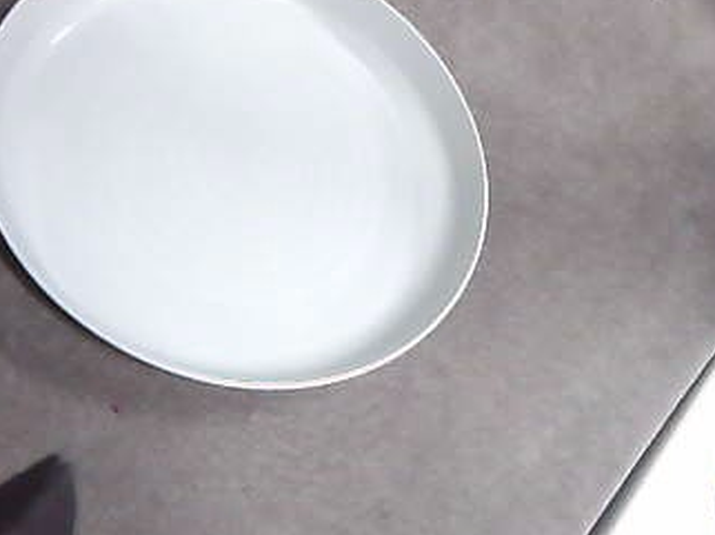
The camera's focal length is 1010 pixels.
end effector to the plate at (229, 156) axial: 25.6 cm
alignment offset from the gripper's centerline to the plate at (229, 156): left by 6.5 cm; down by 3.2 cm
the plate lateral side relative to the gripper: left
